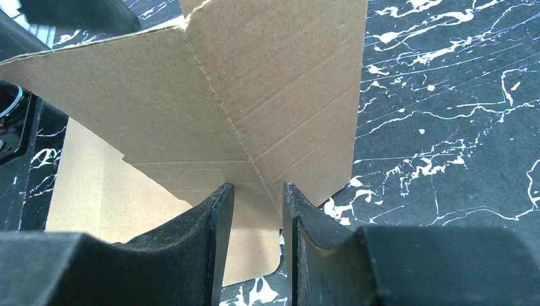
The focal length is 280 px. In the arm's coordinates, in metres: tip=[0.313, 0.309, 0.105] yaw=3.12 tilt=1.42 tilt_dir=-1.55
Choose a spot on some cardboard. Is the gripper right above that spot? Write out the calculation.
Cardboard: pixel (216, 94)
Going straight down, the gripper lands at: (255, 188)
Gap right in the image ≈ 0.009 m (measured parallel to the ground, though from here the point appears left of the landing spot)
Gap up in the image ≈ -0.002 m
Image right, in the arm's axes = (cos(yaw), sin(yaw)) = (cos(3.12), sin(3.12)) = (-1.000, 0.022)
Image up, in the arm's axes = (-sin(yaw), cos(yaw)) = (-0.022, -1.000)
Move = gap right × image right + gap up × image up = 0.009 × (-1.000, 0.022) + (-0.002) × (-0.022, -1.000) = (-0.009, 0.002) m
Goal = tip + move = (0.313, 0.309) + (-0.009, 0.002) = (0.304, 0.311) m
Distance to move = √((-0.009)² + 0.002²) = 0.009 m
Lined up (within 0.02 m)? 0.009 < 0.02, so yes
